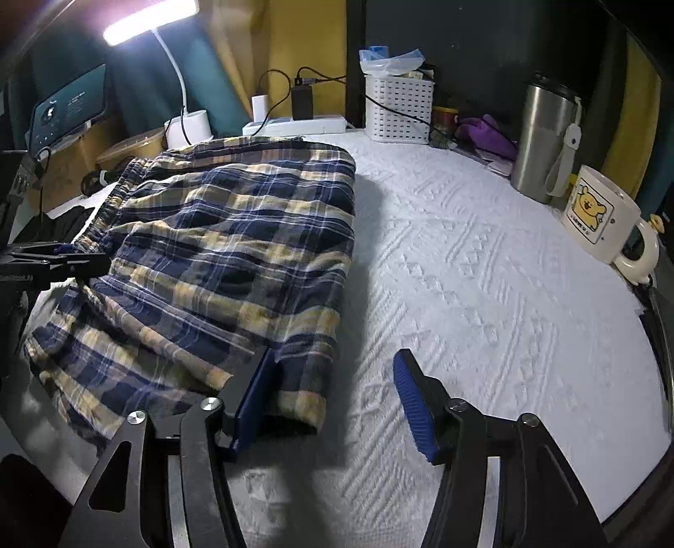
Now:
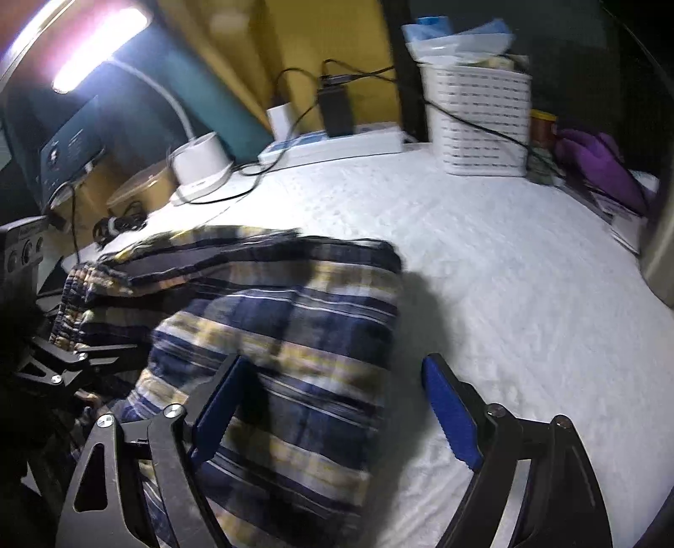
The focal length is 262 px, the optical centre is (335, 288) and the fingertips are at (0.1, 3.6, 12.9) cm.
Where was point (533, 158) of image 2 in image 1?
[434, 132]
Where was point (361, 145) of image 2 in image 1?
[317, 126]
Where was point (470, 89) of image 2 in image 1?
[394, 90]
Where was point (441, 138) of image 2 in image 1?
[372, 119]
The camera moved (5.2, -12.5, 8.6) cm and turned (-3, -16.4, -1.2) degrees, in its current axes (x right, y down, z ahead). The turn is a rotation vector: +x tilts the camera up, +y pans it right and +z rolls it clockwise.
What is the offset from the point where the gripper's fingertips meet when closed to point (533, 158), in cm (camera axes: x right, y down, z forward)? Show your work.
Same point in image 1: (434, 132)
Lens distortion: too large to triangulate
Depth by eye ≈ 16.9 cm
Right of the camera ≈ 18.6 cm
Down from the camera ≈ -12.2 cm
Offset = (right, down, depth) - fingertips = (18.6, -12.2, 16.9) - (0.1, 3.6, 12.9) = (18.5, -15.8, 4.0) cm
Is that point where the fingertips would close? no
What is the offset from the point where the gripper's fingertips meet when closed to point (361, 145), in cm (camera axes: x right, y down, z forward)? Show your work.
Same point in image 1: (317, 126)
Lens distortion: too large to triangulate
Depth by eye ≈ 27.0 cm
Right of the camera ≈ 3.0 cm
Down from the camera ≈ -16.6 cm
Offset = (right, down, depth) - fingertips = (3.0, -16.6, 27.0) - (0.1, 3.6, 12.9) = (2.9, -20.2, 14.1) cm
Is that point where the fingertips would close? no
